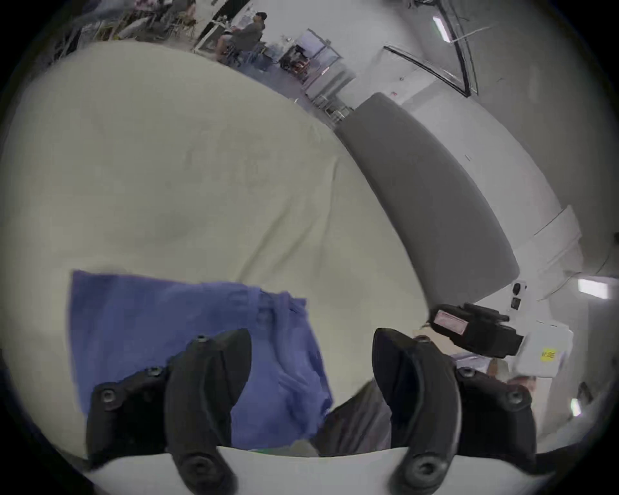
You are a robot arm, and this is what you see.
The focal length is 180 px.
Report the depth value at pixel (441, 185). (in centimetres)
72.3
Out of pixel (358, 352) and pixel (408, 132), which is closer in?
pixel (358, 352)
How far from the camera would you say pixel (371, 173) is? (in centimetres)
102.3
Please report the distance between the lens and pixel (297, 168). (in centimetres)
52.0
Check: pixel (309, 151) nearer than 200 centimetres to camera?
yes
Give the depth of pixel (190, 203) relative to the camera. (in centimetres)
23.4
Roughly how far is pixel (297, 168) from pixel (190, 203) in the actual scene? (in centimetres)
36.5
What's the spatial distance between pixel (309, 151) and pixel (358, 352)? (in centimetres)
69.0
